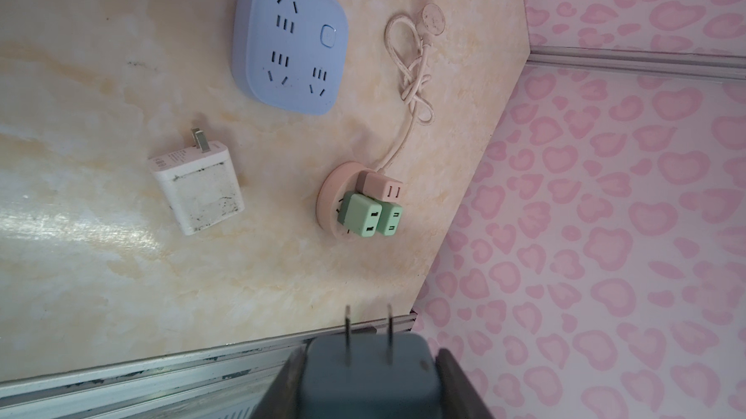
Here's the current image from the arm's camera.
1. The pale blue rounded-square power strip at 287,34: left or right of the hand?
Left
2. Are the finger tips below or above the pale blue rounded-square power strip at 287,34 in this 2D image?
Below
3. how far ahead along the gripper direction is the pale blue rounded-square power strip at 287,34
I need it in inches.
8.0 inches
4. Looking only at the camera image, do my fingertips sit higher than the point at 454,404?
Yes
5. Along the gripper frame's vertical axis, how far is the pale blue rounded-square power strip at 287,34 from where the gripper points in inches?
Up: 4.0 inches
